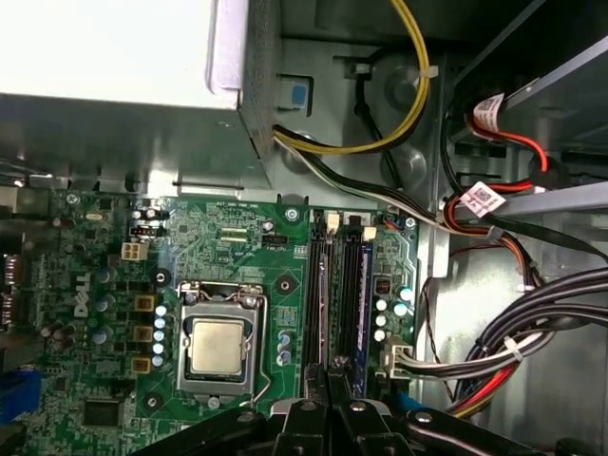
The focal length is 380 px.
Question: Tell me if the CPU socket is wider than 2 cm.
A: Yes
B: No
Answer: A

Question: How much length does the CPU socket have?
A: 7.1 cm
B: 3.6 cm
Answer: A

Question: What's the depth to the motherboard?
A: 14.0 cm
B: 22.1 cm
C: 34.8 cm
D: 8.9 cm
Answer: B

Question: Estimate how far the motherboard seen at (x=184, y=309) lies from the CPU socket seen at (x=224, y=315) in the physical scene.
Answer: 2.4 cm.

